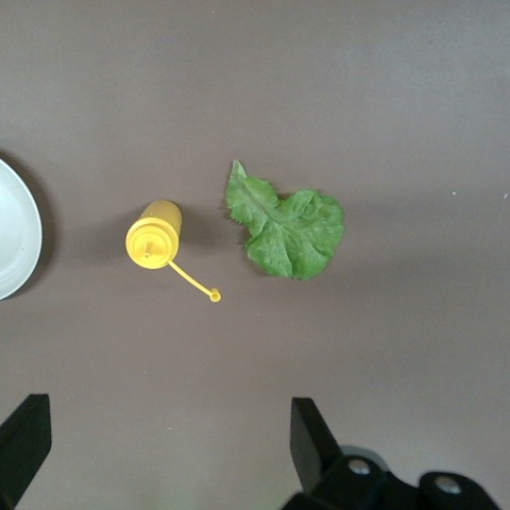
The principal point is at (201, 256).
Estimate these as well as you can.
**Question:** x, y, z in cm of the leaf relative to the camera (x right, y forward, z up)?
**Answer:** (11.6, 50.1, 3.1)

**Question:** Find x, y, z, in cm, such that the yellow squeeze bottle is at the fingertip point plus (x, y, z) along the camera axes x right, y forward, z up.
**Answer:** (-3.1, 19.3, 7.5)

